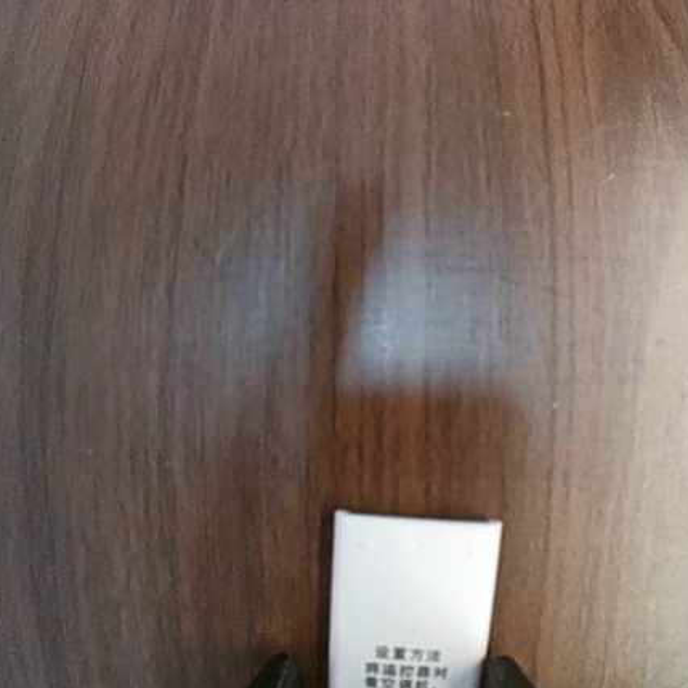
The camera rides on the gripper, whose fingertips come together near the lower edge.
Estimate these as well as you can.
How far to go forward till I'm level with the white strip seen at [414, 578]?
Still 6 mm.

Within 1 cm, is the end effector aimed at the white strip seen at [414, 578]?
no

